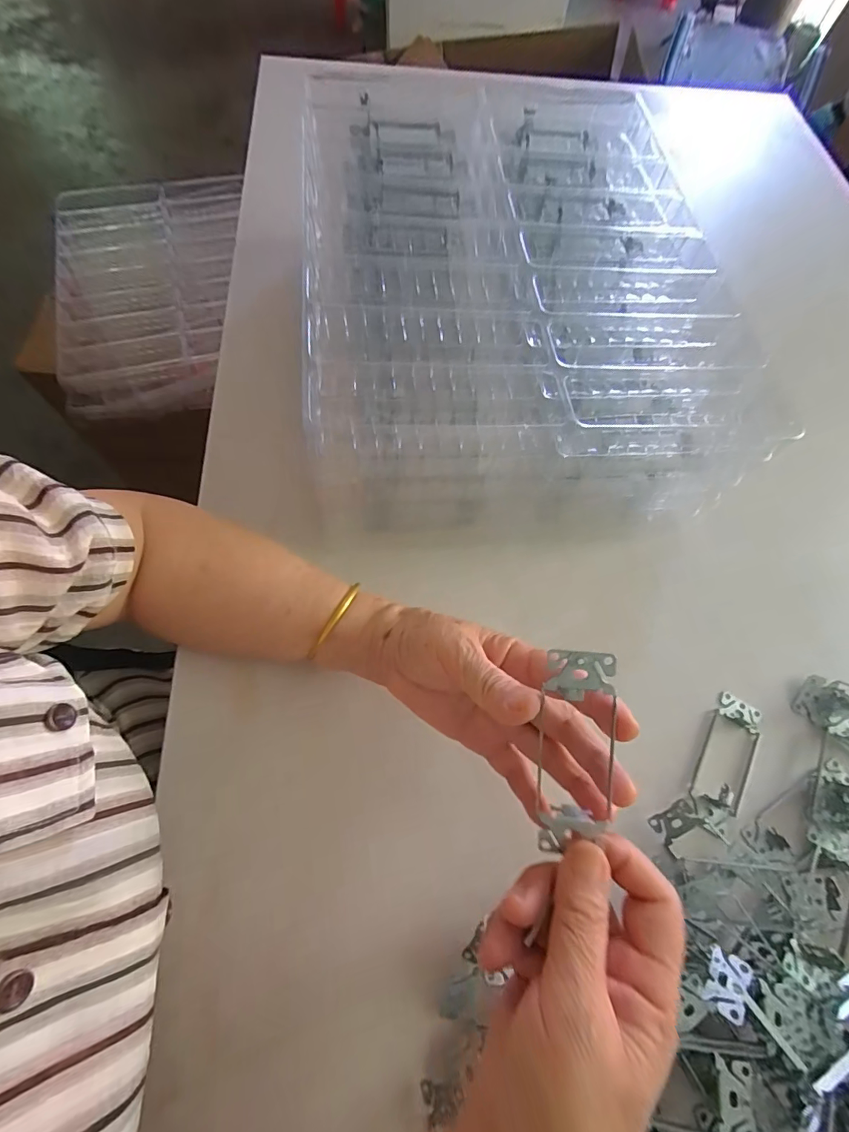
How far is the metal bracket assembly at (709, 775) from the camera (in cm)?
34.1
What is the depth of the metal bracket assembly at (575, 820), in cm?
23.0
